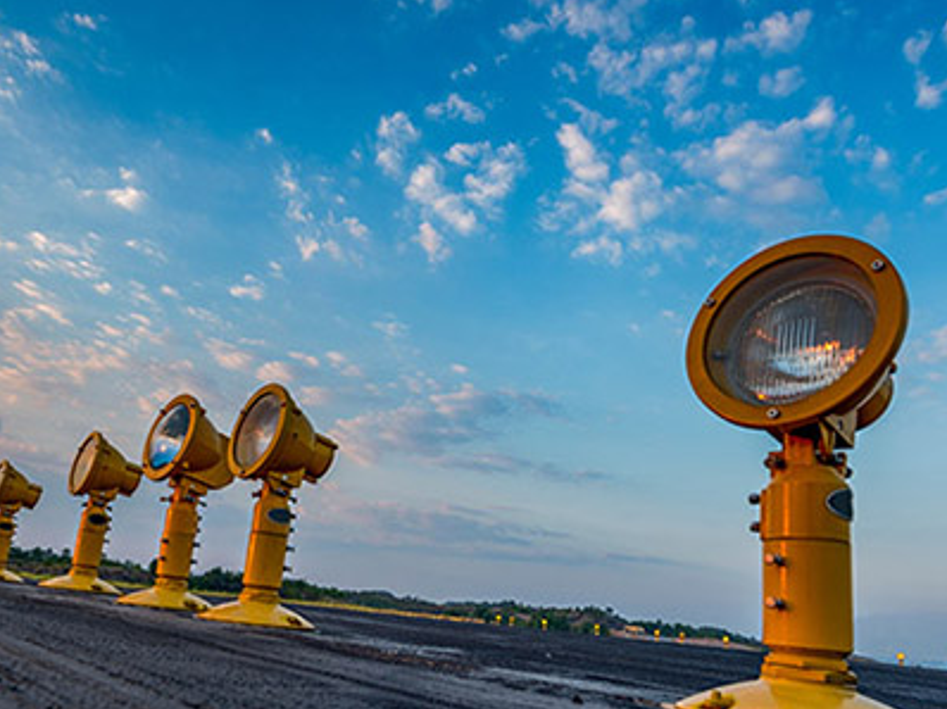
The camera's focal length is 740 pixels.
Depth to the light housing seen at (817, 408), please. Give it in centimetres. Reply in plain English.
Answer:
About 69.1 centimeters from the camera.
Depth to the yellow metal post seen at (812, 619), please. Give it in centimetres. Reply in plain English.
Answer:
About 67.3 centimeters from the camera.
Depth to the light lens seen at (793, 331), please. Give it in centimetres. Reply in plain English.
Answer:
About 75.2 centimeters from the camera.
Depth to the spot at pixel (781, 300), please. Give it in centimetres. Reply in plain English.
Answer:
About 76.8 centimeters from the camera.
Depth to the spot at pixel (750, 350), please. Give it in centimetres. Reply in plain English.
Answer:
About 77.9 centimeters from the camera.
Depth to the spot at pixel (791, 612), please. Give it in centimetres. Reply in plain English.
Answer:
About 68.2 centimeters from the camera.
